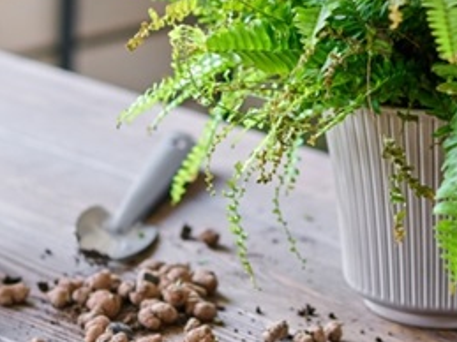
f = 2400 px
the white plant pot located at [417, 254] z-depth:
1.72m
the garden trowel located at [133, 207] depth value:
1.93m
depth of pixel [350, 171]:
1.73m
